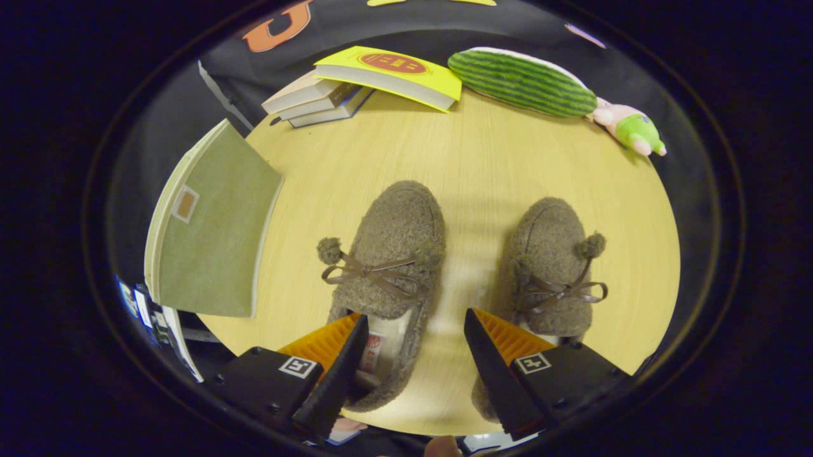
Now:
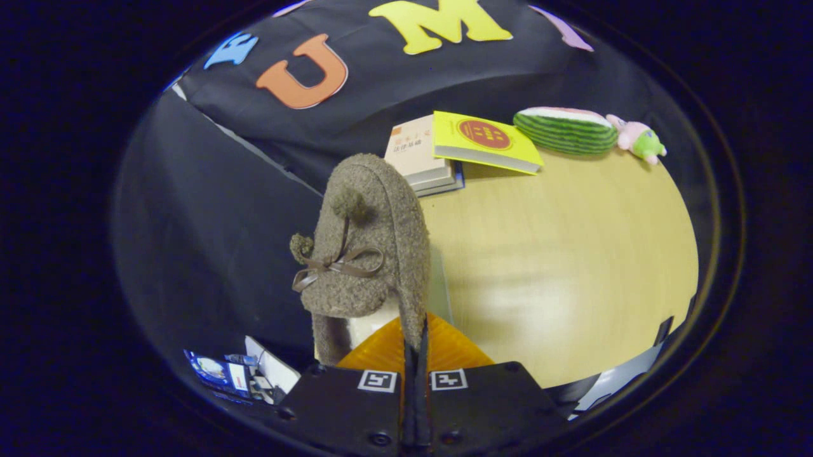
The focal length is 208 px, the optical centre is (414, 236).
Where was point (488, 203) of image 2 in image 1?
[358, 136]
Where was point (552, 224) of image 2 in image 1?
[429, 170]
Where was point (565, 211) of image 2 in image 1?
[463, 157]
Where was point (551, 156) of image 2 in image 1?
[482, 101]
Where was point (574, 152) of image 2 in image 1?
[517, 100]
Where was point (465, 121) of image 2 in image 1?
[380, 53]
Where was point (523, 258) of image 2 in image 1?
[356, 210]
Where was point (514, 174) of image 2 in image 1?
[418, 108]
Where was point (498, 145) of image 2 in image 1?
[403, 70]
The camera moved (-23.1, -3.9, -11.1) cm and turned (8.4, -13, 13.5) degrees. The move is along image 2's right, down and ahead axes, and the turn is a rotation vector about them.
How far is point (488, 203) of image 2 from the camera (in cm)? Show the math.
Same point in image 1: (358, 136)
Lens distortion: too large to triangulate
Depth ≈ 46.1 cm
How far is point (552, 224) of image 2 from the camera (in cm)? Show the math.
Same point in image 1: (429, 170)
Lens distortion: too large to triangulate
Depth ≈ 36.5 cm
